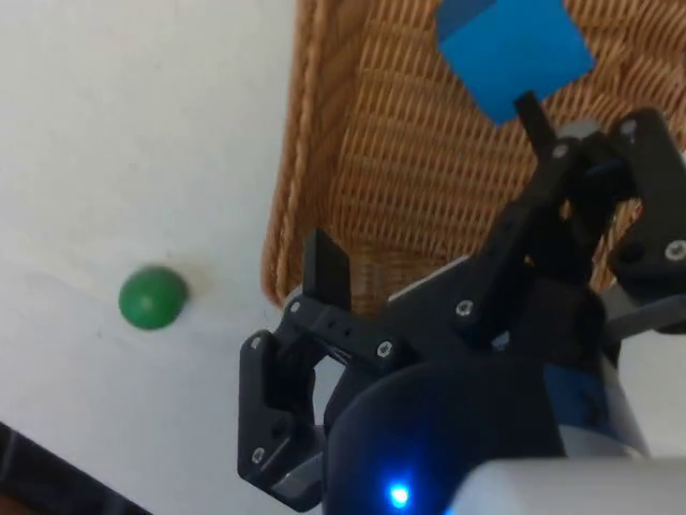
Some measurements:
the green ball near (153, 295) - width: 4.1cm
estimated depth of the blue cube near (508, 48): 27.8cm
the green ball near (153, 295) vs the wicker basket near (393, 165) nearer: the wicker basket
